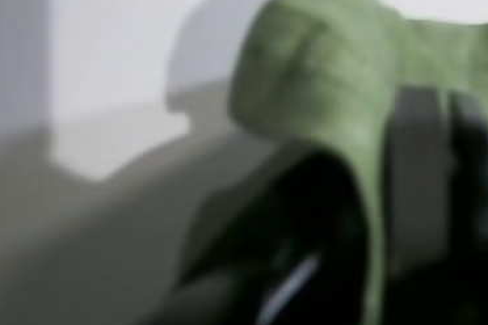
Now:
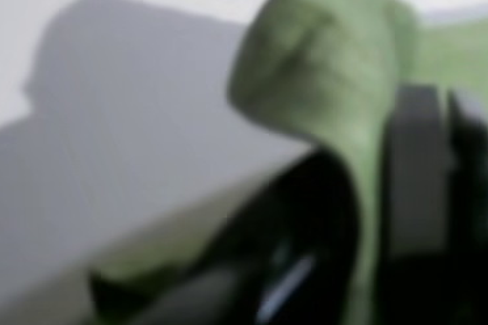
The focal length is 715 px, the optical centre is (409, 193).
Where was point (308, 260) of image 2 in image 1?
on the gripper
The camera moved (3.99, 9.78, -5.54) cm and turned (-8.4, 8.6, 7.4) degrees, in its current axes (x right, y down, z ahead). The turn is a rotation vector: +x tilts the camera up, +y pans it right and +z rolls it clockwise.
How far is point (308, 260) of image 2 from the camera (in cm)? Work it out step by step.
Match in image 1: it moves with the camera, so can't triangulate
Depth ≈ 8.8 cm
